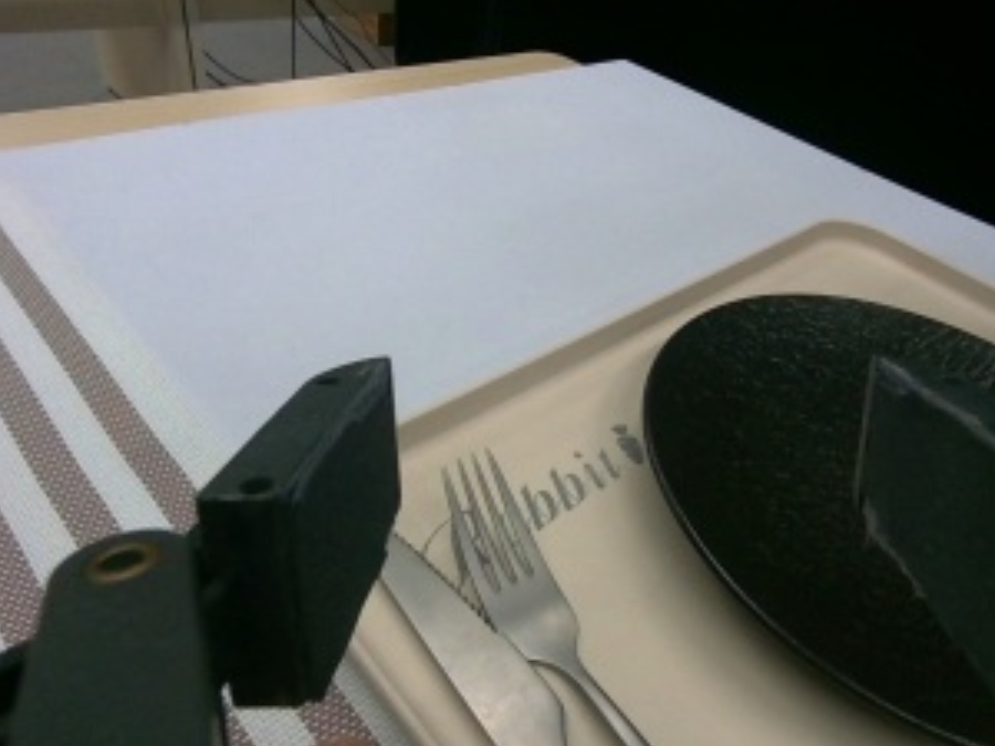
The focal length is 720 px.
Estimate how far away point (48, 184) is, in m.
0.348
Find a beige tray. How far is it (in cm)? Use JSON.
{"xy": [708, 684], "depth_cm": 20.4}
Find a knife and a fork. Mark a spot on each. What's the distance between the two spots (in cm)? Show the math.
Knife: pixel (509, 697), depth ≈ 19.0 cm
Fork: pixel (499, 555), depth ≈ 22.5 cm
Offset in the image plane ≈ 2.9 cm
Depth offset = 22.5 - 19.0 = 3.5 cm
Total distance = √(offset in the image plane² + depth offset²) = √(2.9² + 3.5²) = 4.5 cm
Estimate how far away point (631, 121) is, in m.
0.558
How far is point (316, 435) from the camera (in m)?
0.066
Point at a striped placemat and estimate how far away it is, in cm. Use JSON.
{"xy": [41, 445], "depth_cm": 23.1}
